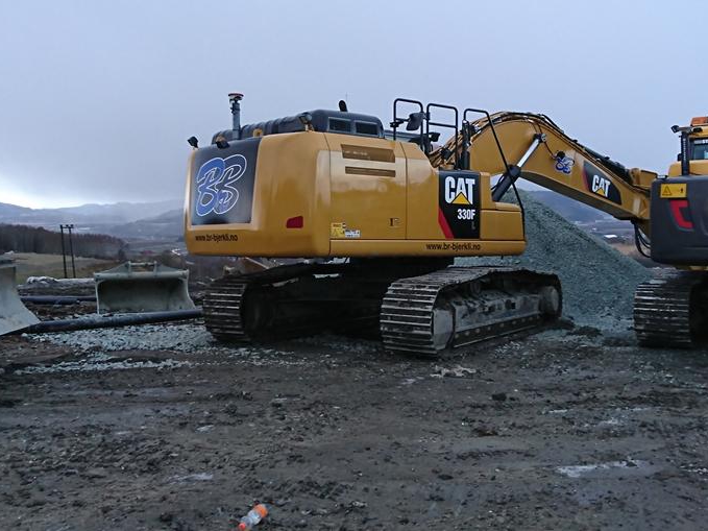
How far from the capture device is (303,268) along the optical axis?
29.2ft

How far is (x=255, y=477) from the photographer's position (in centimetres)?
400

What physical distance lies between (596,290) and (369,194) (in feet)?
16.5

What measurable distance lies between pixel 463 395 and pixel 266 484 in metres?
2.37

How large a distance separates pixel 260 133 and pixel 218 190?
27.3 inches

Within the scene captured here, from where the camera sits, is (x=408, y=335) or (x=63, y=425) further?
(x=408, y=335)

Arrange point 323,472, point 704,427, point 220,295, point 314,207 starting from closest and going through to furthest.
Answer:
point 323,472 < point 704,427 < point 314,207 < point 220,295

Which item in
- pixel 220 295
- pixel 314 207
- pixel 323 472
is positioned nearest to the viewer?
pixel 323 472

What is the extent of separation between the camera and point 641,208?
10.3 m

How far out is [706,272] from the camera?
8.32 metres

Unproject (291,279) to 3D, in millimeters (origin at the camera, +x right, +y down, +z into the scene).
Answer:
(-702, 152, 8922)

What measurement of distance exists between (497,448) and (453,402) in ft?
3.85

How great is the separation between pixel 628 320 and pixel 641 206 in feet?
4.83

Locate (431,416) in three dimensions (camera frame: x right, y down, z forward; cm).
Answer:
(51, 100, 529)

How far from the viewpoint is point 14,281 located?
6.91 meters

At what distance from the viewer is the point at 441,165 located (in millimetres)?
8535

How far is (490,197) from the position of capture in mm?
8808

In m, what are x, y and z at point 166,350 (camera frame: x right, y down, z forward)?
(-1.92, 0.86, 8.09)

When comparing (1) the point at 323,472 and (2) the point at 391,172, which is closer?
(1) the point at 323,472

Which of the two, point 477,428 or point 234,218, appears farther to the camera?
point 234,218

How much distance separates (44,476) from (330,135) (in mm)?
4284

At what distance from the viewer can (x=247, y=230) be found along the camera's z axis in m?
7.40

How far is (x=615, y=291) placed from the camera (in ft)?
36.8
